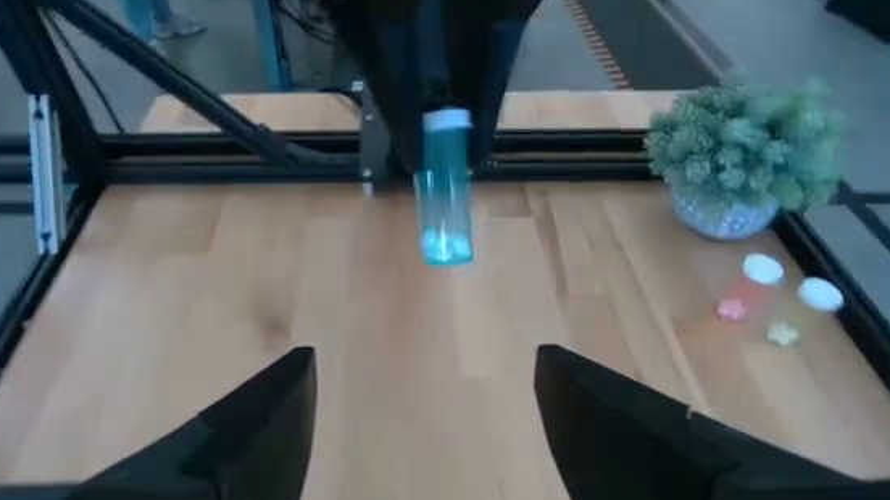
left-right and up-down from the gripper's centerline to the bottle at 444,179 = right 1.2cm, then up 2.1cm
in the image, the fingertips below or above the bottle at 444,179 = below
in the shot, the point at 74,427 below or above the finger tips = below
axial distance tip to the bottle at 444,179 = 11.2cm
